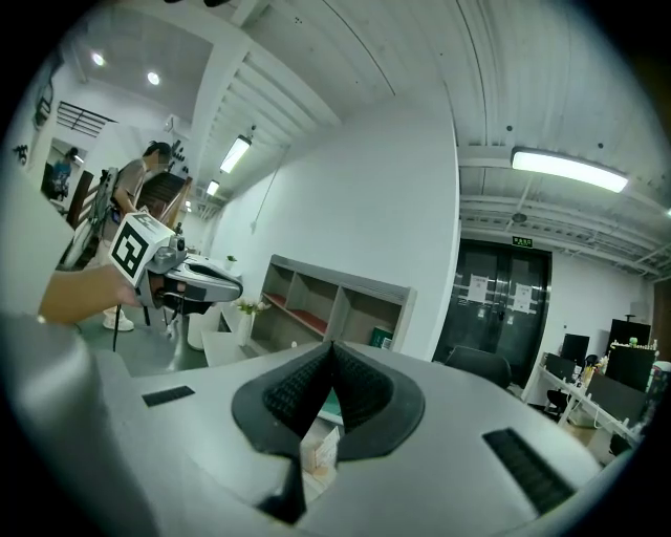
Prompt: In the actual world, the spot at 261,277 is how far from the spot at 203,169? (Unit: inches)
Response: 145.7in

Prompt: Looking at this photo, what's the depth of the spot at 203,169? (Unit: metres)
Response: 2.745m

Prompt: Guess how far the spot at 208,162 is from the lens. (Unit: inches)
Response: 97.3in

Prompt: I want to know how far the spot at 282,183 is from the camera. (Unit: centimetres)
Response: 160.6cm

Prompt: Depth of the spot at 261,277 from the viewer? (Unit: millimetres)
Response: 1346mm

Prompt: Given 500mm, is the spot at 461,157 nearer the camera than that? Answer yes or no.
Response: no

